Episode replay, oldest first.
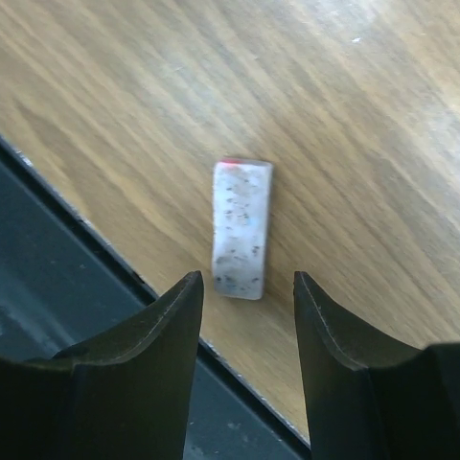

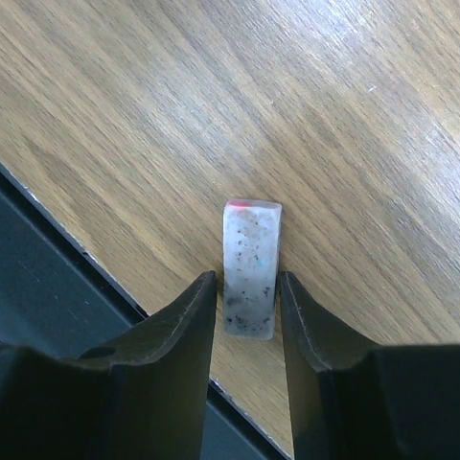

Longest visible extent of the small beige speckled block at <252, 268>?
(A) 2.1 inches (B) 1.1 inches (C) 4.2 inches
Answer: (A)
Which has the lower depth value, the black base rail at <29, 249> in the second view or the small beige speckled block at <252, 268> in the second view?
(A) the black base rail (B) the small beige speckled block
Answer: (B)
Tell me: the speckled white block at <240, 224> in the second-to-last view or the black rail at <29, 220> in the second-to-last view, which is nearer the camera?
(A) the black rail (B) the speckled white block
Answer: (B)
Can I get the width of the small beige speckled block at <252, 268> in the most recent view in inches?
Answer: 0.8 inches
